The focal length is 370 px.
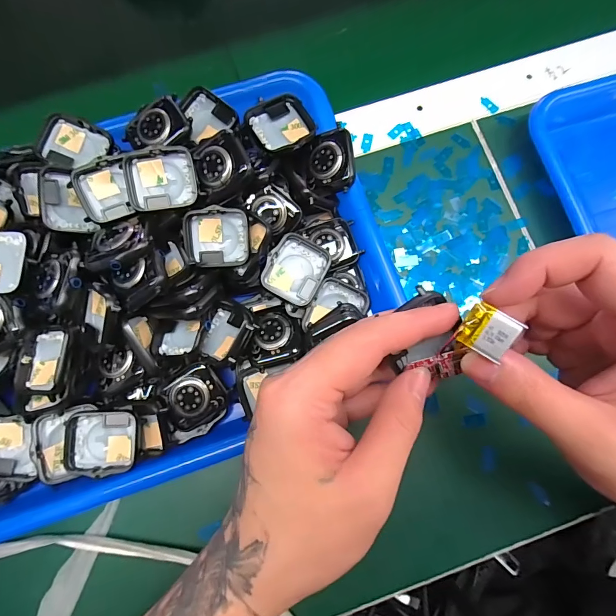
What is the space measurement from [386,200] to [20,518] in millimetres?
329

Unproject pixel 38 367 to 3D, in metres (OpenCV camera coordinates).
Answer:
(-0.171, 0.038, 0.234)

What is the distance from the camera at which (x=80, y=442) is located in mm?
232

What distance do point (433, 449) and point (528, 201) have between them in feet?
0.666

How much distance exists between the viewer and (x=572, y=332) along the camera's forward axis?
0.558 ft

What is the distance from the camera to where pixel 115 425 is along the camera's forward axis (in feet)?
0.768

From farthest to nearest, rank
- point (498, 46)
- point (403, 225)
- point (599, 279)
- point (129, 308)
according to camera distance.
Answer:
point (498, 46), point (403, 225), point (129, 308), point (599, 279)

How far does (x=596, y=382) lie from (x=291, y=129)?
0.766 feet

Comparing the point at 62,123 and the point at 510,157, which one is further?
the point at 510,157

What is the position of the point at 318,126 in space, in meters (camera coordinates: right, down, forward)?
(0.008, -0.132, 0.269)

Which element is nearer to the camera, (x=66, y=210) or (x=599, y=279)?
(x=599, y=279)

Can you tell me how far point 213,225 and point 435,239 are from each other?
16.6 cm

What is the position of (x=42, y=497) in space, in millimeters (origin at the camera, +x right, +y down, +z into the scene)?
(-169, 121, 235)

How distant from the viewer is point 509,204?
291mm

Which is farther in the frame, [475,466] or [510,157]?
[510,157]

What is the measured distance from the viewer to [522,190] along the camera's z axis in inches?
11.48

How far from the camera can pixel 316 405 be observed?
0.140m

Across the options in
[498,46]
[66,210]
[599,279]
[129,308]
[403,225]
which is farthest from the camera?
[498,46]

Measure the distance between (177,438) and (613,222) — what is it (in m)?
0.358

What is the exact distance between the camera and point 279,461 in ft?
0.455

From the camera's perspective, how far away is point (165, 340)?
9.67 inches

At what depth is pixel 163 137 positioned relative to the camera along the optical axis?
0.250 metres

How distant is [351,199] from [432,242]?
0.074 m
